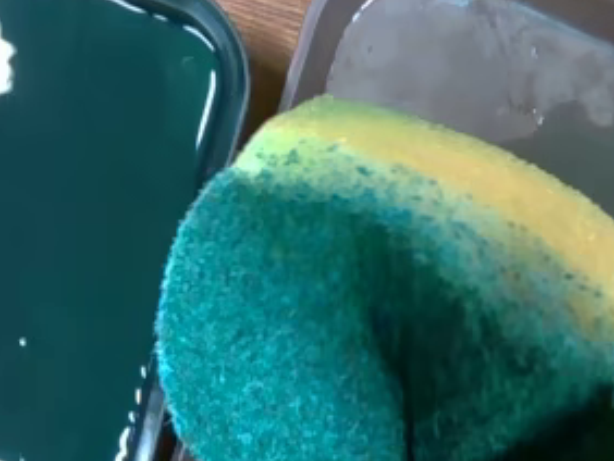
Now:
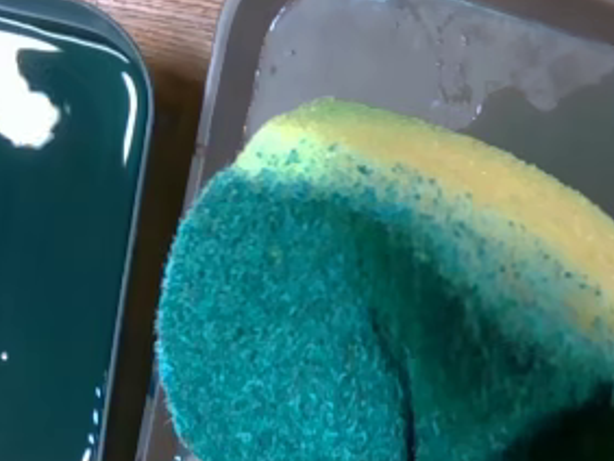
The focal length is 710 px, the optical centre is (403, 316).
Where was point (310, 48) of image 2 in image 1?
[387, 46]
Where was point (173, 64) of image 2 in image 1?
[256, 51]
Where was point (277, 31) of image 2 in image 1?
[357, 26]
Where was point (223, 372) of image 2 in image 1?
moved
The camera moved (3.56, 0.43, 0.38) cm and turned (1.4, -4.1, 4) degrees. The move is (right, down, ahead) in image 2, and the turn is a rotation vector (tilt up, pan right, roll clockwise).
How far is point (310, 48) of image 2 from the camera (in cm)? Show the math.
Same point in image 1: (387, 46)
Lens distortion: small
With the camera's turn undone = (387, 46) rotated by (-1.4, 4.1, -4) degrees = (420, 66)
Disparity in x = 420 − 310 = 110 px
Pixels from centre = 420 − 403 = 17 px
Depth = (focal length × move right − pixels from centre × move ahead) / disparity = (710 × 3.56 − 17 × 0.38) / 110 = (2527.6 − 6.46) / 110 = 2521.14 / 110 = 22.9 cm
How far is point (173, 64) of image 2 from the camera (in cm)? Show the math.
Same point in image 1: (256, 51)
Lens distortion: small
With the camera's turn undone = (256, 51) rotated by (-1.4, 4.1, -4) degrees = (292, 83)
Disparity in x = 292 − 173 = 119 px
Pixels from centre = 292 − 403 = -111 px
Depth = (focal length × move right − pixels from centre × move ahead) / disparity = (710 × 3.56 − (-111) × 0.38) / 119 = (2527.6 − (-42.18)) / 119 = 2569.78 / 119 = 21.6 cm
